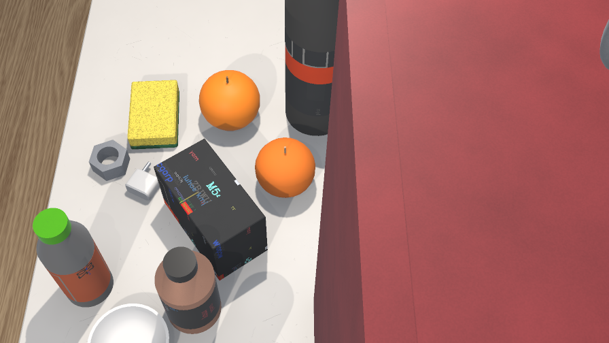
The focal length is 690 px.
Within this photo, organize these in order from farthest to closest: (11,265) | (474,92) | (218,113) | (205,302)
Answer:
(11,265) > (218,113) > (205,302) > (474,92)

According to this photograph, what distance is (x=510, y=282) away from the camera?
24.3 cm

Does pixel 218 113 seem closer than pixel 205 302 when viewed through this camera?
No

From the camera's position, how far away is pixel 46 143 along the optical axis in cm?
179.4

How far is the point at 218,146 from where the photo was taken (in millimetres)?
821

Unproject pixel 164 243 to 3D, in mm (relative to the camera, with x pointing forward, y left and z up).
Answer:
(753, 153, -78)

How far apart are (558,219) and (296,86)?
20.90 inches

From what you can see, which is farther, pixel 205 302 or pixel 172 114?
pixel 172 114

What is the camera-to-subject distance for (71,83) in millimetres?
1900

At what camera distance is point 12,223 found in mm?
1671

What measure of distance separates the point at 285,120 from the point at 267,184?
0.122 meters

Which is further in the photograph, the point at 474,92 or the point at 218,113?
the point at 218,113

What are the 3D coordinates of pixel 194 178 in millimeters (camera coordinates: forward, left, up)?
(706, 113, -7)

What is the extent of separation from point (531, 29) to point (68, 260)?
472 mm

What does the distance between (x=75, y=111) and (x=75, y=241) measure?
269mm

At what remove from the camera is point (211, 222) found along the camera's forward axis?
68.0 cm

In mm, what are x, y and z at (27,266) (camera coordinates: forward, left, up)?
(1613, 649, -222)

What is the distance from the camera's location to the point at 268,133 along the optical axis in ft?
2.733

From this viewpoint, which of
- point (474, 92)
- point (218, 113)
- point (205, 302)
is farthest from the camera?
point (218, 113)

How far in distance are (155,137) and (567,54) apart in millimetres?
576

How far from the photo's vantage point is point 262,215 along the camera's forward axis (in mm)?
685

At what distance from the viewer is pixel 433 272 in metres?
0.245

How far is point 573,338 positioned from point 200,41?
29.43 inches
